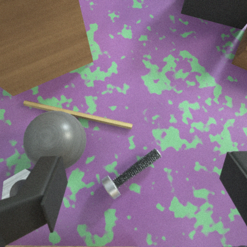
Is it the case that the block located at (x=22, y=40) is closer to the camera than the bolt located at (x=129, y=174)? Yes.
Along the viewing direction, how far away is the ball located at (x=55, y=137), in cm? Depth: 11.1 cm.
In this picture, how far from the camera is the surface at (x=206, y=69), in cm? Roughly 16.4 cm from the viewpoint.
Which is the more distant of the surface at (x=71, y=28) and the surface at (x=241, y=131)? That's the surface at (x=241, y=131).
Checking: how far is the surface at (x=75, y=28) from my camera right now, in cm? 12.2 cm or so.
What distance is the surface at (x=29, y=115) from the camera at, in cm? Somewhere near 15.2 cm.
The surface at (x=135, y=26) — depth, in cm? It's about 17.2 cm away.
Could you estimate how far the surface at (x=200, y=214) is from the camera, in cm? That's 13.8 cm.
